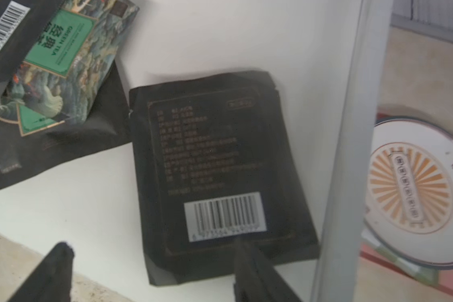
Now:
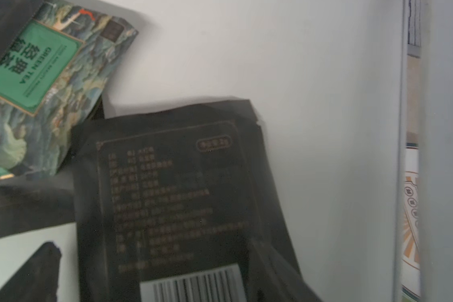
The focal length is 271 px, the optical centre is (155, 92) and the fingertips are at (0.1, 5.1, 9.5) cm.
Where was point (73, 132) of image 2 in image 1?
[96, 88]
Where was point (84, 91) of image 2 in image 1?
[101, 57]
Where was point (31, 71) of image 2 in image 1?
[59, 45]
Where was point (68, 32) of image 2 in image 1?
[84, 12]
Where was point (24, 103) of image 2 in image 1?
[57, 69]
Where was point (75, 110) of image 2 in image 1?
[96, 71]
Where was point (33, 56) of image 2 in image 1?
[59, 34]
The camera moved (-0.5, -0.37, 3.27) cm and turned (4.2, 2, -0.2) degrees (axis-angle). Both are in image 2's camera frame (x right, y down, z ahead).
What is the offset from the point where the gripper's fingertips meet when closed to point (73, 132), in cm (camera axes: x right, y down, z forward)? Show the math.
Match in image 1: (96, 88)
Lens distortion: small, but non-square pixels can throw off triangulation
Depth ≈ 11.1 cm
Right of the camera = (x − centre x) × depth / focal length = (73 − 155) × 11.1 / 271 = -3.4 cm
Down from the camera = (y − centre y) × depth / focal length = (132 − 92) × 11.1 / 271 = 1.6 cm
From the fingertips = (right, down, depth) − fingertips = (-3.4, 1.6, 11.1) − (0.1, 5.1, 9.5) = (-3.5, -3.5, 1.6) cm
Between the fingers? no
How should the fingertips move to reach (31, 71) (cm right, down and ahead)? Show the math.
Match in image 1: (59, 45)
Lens distortion: small
With the camera's turn undone = (59, 45) rotated by (-4.2, -2, 0.2) degrees = (49, 64)
Disparity in x = 49 − 31 = 18 px
Pixels from centre = 49 − 155 = -106 px
Depth = (focal length × move right − pixels from centre × move ahead) / disparity = (271 × (-0.5) − (-106) × 3.27) / 18 = (-135.5 − (-346.62)) / 18 = 211.12 / 18 = 11.7 cm
Right of the camera = (x − centre x) × depth / focal length = (31 − 155) × 11.7 / 271 = -5.4 cm
Down from the camera = (y − centre y) × depth / focal length = (71 − 92) × 11.7 / 271 = -0.9 cm
From the fingertips = (right, down, depth) − fingertips = (-5.4, -0.9, 11.7) − (0.1, 5.1, 9.5) = (-5.5, -6.0, 2.2) cm
Between the fingers? no
